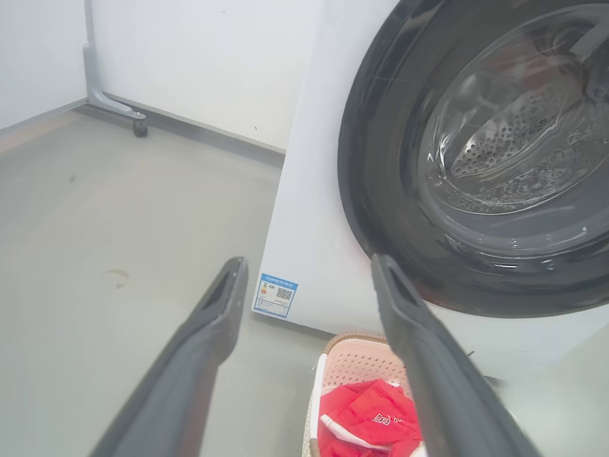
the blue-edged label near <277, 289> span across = 6.7 cm
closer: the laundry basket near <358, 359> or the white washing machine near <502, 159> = The white washing machine
